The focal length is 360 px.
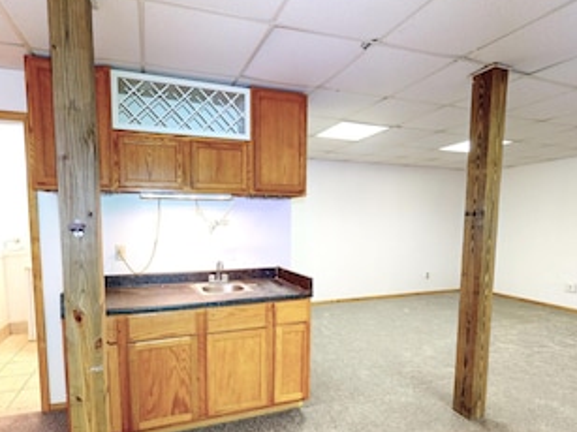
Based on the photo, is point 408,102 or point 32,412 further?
point 408,102

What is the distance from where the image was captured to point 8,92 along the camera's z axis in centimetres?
245

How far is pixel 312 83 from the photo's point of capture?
289 centimetres

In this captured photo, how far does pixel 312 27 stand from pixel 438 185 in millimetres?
5733

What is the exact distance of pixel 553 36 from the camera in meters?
2.36

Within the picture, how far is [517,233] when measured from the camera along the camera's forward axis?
687 cm

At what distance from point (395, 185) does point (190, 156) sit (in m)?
4.86

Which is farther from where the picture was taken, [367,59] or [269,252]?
[269,252]

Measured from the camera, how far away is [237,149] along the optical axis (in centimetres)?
281

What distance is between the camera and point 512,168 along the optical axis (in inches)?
280

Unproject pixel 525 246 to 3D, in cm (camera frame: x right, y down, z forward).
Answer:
(404, 61, 673)

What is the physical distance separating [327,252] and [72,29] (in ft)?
16.5

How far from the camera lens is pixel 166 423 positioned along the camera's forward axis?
2223mm

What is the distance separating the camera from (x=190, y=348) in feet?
7.54

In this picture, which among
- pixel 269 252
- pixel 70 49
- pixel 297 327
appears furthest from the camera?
pixel 269 252

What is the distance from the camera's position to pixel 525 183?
22.4 ft

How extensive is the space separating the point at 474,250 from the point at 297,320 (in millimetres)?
1375

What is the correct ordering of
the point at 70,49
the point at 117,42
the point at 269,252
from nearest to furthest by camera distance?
1. the point at 70,49
2. the point at 117,42
3. the point at 269,252

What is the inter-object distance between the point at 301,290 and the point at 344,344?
1.79 meters

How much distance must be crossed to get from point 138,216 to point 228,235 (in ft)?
2.55

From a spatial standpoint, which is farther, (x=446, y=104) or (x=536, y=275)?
(x=536, y=275)

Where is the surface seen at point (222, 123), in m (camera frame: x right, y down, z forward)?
(-0.54, -0.69, 2.78)

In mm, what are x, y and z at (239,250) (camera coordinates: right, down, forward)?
(-476, 335, 3184)
